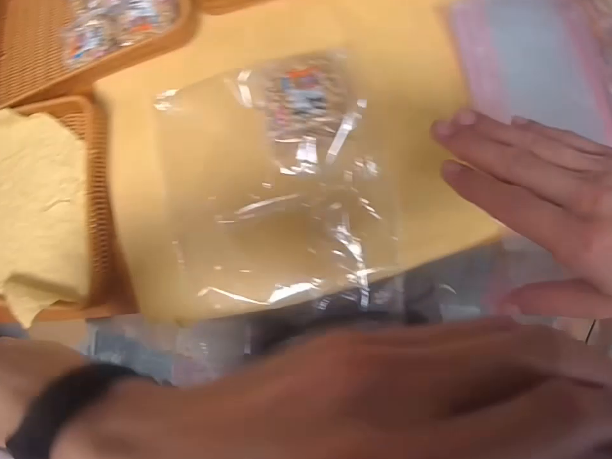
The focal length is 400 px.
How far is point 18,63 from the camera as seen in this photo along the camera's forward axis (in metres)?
0.421

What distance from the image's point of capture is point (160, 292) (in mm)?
416

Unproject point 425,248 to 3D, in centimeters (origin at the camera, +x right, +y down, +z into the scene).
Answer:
(12.2, 2.2, 39.1)

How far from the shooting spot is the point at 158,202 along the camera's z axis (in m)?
0.413

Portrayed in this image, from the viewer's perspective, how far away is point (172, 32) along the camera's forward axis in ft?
1.280

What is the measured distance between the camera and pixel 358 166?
1.314ft

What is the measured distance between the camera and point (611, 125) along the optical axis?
37.1cm

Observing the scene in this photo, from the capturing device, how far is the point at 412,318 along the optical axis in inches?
20.97

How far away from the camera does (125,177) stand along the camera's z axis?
0.414m

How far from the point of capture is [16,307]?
1.188 feet
